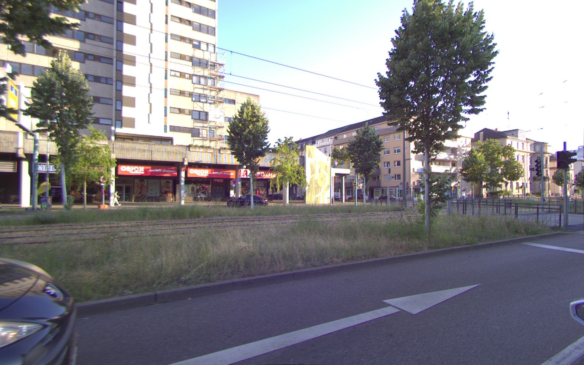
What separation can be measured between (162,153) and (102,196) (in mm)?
10260

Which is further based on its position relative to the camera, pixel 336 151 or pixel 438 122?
pixel 336 151

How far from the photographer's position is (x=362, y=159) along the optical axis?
23.9m

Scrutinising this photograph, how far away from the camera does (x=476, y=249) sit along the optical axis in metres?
7.08

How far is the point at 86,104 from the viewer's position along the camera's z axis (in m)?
14.4

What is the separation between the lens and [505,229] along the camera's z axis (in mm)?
9770

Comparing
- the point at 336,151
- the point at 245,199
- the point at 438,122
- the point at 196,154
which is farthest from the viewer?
the point at 336,151

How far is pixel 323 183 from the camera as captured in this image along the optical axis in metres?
45.4

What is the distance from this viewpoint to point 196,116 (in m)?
51.0

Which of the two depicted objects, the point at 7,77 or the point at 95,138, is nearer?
the point at 7,77

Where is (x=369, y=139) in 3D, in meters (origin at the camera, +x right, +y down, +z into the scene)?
(6.02, -3.47, 23.99)

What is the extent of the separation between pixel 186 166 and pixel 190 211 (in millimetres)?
28087

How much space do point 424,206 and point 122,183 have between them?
128 ft

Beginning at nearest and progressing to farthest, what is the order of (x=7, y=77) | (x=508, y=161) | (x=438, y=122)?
(x=7, y=77) → (x=438, y=122) → (x=508, y=161)

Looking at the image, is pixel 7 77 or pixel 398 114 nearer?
pixel 7 77

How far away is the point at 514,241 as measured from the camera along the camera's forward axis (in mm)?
8404

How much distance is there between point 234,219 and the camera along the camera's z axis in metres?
13.3

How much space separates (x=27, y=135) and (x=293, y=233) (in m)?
31.8

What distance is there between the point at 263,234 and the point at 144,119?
41.4 metres

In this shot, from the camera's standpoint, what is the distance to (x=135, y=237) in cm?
732

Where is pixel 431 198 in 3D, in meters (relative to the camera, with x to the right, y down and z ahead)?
(4.13, 0.39, 9.03)

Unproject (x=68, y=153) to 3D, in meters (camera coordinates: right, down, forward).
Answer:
(-10.79, -1.44, 14.29)

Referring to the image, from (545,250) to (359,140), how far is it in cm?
1820
